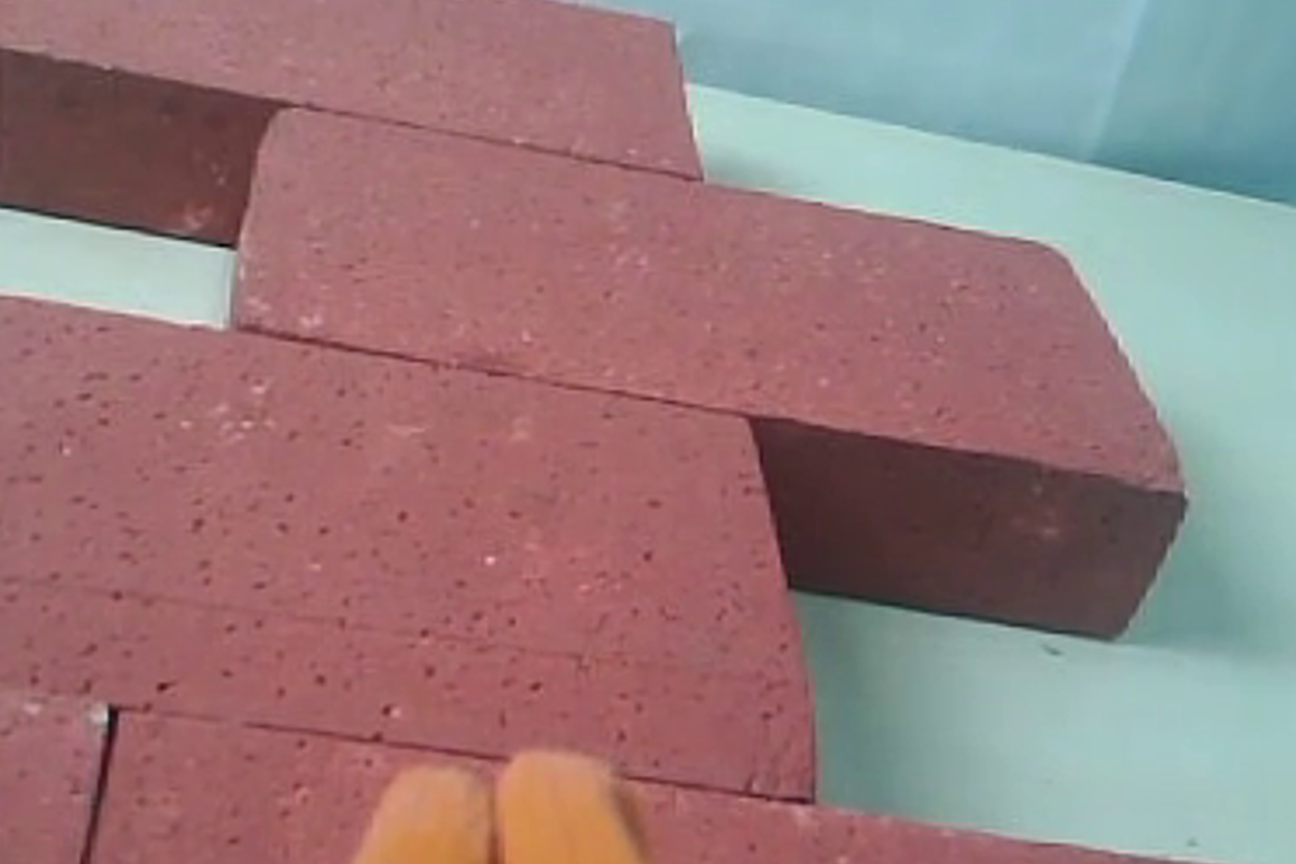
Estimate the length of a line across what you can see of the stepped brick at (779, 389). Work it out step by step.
Real size ≈ 23.0 cm
Endpoints: (238, 289), (1180, 464)
Size in the image = sqrt((1180 - 238)^2 + (464 - 289)^2) = 958 px
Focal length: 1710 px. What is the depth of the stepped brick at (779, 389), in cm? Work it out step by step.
Depth = focal length * real size / size in the image = 1710 * 23.0 / 958 = 41.1 cm
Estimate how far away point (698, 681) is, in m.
0.323
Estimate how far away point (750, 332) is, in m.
0.435
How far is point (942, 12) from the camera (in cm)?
67.1
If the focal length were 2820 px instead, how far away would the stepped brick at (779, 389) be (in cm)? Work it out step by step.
Depth = focal length * real size / size in the image = 2820 * 23.0 / 958 = 67.7 cm
